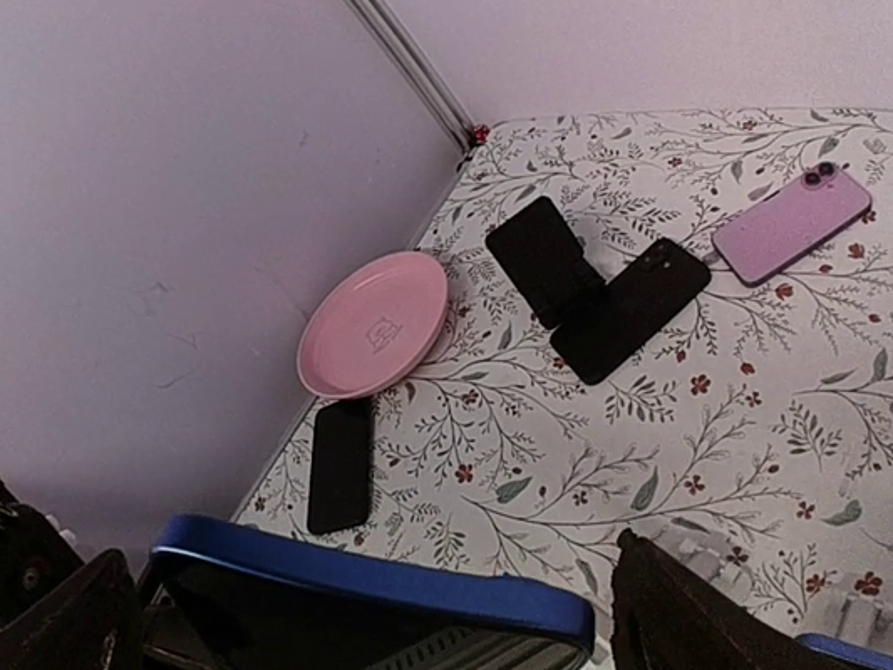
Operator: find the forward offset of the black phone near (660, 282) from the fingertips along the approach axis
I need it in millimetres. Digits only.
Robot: 345
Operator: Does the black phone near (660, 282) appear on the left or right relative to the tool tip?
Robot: right
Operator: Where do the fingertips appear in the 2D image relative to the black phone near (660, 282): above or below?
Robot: below
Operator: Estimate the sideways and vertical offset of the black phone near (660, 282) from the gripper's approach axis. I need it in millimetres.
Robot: right by 253, down by 96
